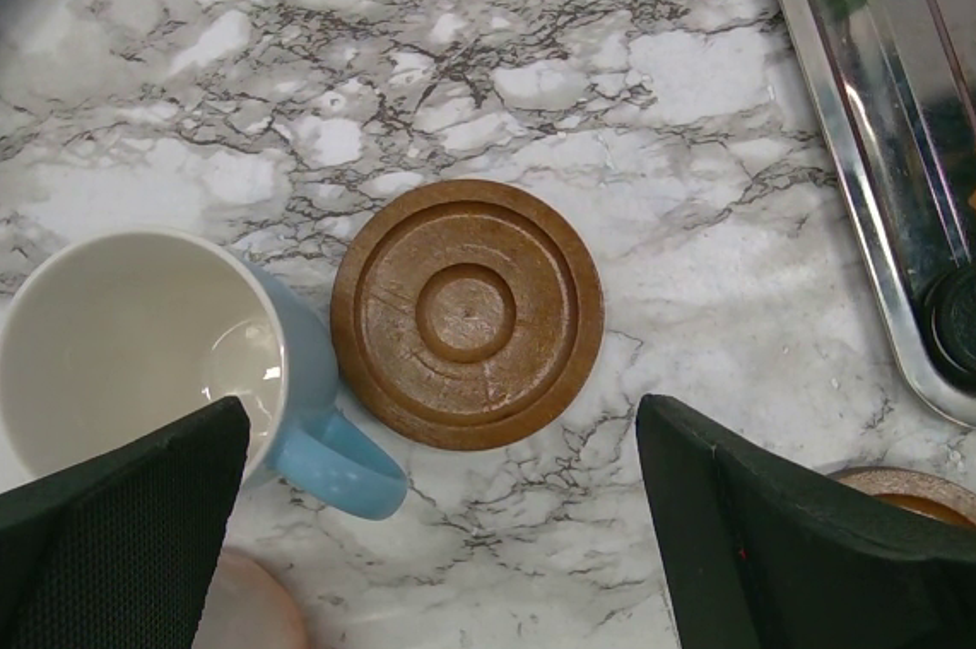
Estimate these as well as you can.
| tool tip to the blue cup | 5.4 in |
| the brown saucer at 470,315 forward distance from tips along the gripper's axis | 3.8 in |
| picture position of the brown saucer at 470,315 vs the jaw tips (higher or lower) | higher |
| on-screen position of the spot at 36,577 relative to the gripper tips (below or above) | below |
